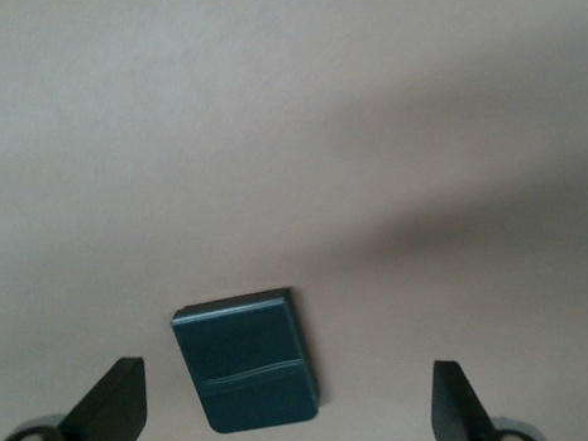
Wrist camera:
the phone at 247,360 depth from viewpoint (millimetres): 297
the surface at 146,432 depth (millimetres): 346
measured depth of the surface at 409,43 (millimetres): 243
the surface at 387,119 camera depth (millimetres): 256
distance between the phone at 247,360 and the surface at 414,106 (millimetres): 176
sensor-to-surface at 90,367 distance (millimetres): 336
